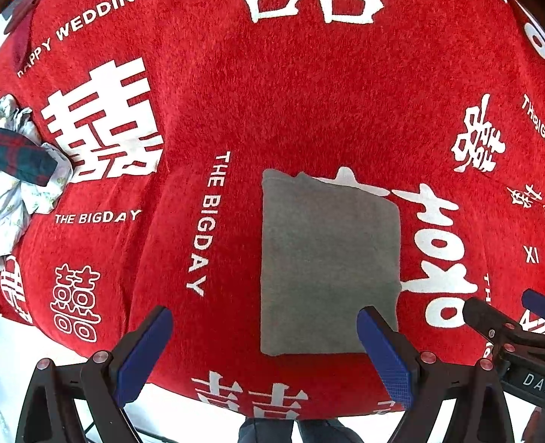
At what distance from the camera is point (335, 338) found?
292 mm

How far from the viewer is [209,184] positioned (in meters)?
0.470

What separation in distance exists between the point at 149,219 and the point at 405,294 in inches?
21.21

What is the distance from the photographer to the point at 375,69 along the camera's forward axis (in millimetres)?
301

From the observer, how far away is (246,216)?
426mm

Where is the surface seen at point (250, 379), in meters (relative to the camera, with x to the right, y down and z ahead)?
(-0.035, 0.257, 0.320)

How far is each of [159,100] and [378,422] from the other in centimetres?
136.9

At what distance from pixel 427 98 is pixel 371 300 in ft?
1.206

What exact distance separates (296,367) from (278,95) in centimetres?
45.4

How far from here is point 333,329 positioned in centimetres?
29.5

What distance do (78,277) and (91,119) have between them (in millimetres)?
378

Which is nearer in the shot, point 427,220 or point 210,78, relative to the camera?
point 210,78

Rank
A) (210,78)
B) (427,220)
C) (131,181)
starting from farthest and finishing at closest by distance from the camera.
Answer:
1. (131,181)
2. (427,220)
3. (210,78)

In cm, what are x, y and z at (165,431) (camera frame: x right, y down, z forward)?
(-49.2, 96.4, 66.6)

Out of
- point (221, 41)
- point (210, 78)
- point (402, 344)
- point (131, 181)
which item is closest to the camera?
point (402, 344)

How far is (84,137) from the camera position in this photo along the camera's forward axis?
440mm

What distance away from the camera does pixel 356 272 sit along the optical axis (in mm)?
323

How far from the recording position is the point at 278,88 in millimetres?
354

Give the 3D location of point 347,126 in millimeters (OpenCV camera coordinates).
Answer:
(140, -179, 399)

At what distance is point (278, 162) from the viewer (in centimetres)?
47.8

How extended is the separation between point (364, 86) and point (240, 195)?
1.009 ft

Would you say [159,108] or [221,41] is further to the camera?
[159,108]
